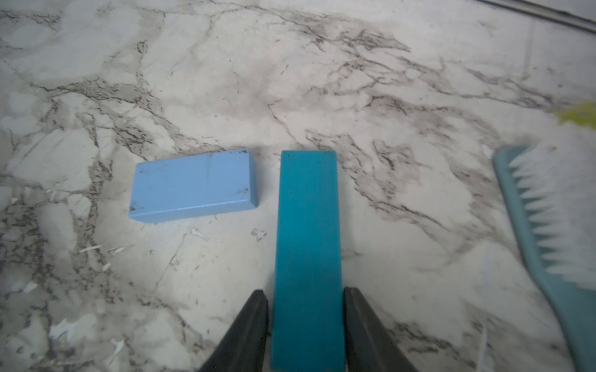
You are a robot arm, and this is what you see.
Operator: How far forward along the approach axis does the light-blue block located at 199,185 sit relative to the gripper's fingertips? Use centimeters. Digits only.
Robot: 2.9
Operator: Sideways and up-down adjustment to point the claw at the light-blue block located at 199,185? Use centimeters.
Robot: left 5.0 / up 4.2
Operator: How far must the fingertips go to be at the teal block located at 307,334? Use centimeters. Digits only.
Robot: 1.7
